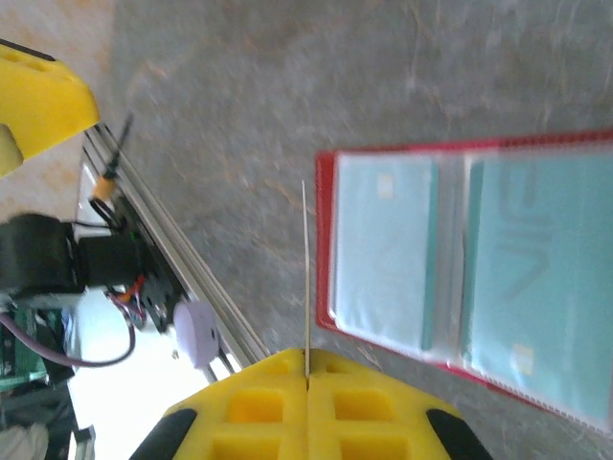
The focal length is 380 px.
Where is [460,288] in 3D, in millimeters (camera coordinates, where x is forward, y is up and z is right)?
(158, -26, 64)

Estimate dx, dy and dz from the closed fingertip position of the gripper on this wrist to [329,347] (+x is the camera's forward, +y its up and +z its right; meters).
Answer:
(0.137, -0.039, 0.012)

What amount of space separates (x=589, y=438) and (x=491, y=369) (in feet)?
0.124

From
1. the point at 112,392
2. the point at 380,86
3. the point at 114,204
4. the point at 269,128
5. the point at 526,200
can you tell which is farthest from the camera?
the point at 112,392

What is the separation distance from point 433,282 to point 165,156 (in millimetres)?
325

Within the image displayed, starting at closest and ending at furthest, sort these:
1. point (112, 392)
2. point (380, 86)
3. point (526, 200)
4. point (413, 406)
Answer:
1. point (413, 406)
2. point (526, 200)
3. point (380, 86)
4. point (112, 392)

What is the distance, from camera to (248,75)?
0.278 meters

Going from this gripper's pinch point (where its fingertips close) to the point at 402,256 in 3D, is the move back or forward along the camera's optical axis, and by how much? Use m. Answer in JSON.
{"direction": "forward", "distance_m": 0.081}

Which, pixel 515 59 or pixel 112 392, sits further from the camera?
pixel 112 392

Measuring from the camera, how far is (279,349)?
0.881ft

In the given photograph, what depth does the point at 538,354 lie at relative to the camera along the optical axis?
13.3 cm

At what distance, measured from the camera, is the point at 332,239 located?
8.26 inches

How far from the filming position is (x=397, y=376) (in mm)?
196

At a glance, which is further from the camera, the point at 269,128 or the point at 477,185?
the point at 269,128

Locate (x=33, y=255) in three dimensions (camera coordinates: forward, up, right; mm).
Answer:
(345, -27, -258)

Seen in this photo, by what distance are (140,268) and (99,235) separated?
58 mm

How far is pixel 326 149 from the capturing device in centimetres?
22.4

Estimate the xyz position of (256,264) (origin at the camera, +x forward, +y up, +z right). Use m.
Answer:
(0.284, -0.028, -0.041)

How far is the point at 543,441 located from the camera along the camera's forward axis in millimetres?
147

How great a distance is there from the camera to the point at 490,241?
0.483 ft

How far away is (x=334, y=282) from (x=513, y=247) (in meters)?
0.097

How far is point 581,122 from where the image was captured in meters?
0.132

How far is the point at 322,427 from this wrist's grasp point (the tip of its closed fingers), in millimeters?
35

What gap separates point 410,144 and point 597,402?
4.85 inches

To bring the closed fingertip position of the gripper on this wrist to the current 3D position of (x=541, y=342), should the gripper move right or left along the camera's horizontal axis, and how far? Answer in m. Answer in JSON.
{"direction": "right", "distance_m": 0.082}

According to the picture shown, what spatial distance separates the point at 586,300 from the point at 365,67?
148 millimetres

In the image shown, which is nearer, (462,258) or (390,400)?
(390,400)
